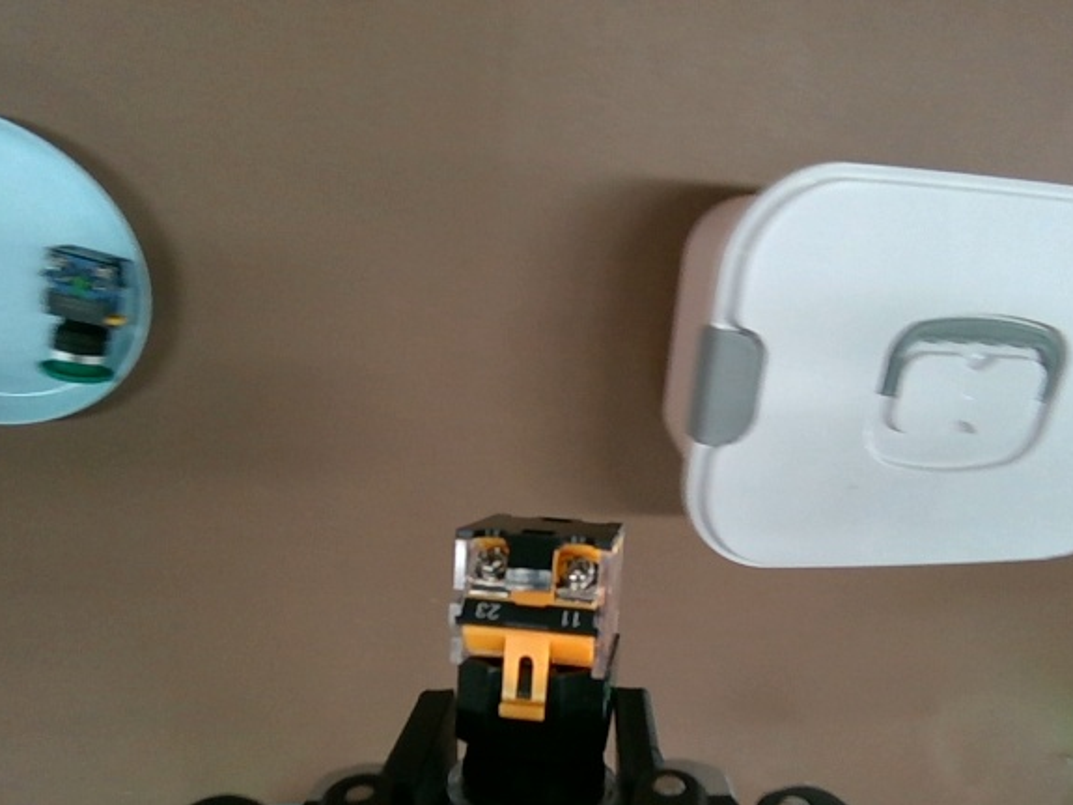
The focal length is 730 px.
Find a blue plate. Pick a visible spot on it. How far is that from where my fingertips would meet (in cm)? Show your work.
Where the fingertips would meet: at (535, 730), depth ≈ 16.4 cm
Blue plate: at (41, 204), depth ≈ 42.5 cm
Forward = object depth − fingertip depth = 42.5 − 16.4 = 26.1 cm
Right of the fingertips ≈ -30.9 cm
Down from the fingertips ≈ -21.2 cm
Total distance = √(forward² + right² + down²) = √(26.1² + (-30.9)² + (-21.2)²) = 45.7 cm
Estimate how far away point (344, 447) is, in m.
0.522
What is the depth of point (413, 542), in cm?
56.2
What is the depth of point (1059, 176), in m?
0.553
